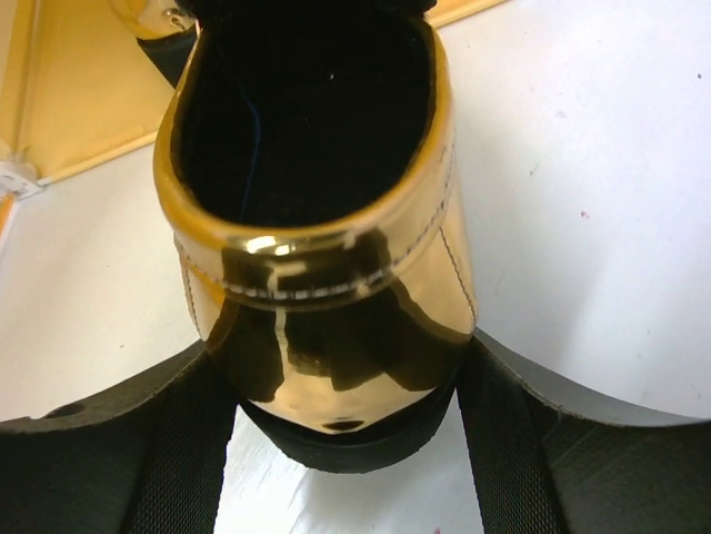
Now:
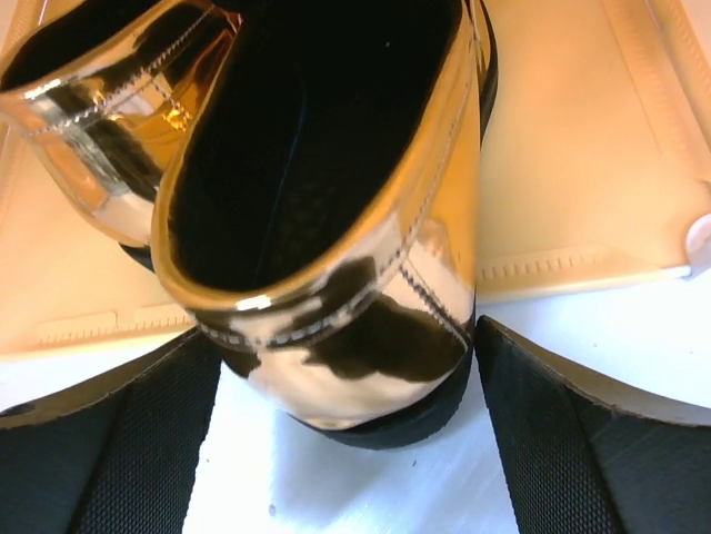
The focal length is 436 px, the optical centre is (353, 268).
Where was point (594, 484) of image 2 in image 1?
on the gripper
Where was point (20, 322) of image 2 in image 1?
[65, 163]
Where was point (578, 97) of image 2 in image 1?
out of view
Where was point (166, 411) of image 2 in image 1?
on the gripper
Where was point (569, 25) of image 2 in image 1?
out of view
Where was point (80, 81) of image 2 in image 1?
out of view
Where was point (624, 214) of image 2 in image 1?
out of view
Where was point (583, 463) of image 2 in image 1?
on the gripper
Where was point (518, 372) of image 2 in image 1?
on the gripper
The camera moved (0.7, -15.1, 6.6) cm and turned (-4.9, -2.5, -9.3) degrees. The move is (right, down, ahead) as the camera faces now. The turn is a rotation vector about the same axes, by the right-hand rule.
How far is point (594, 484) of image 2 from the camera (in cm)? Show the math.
In image 1: it moves with the camera, so can't triangulate
Depth by eye ≈ 7.5 cm
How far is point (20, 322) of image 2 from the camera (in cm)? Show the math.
In image 1: (65, 163)
Lens distortion: small
Corrected for the turn = (65, 163) rotated by (4.9, 2.5, 9.3) degrees = (107, 82)
Disparity in y = 82 − 322 = -240 px
Pixels from centre = 82 − 268 = -186 px
Depth = (focal length × move down − pixels from centre × move ahead) / disparity = (436 × (-15.1) − (-186) × 6.6) / (-240) = (-6583.6 − (-1227.6)) / (-240) = -5356 / (-240) = 22.3 cm
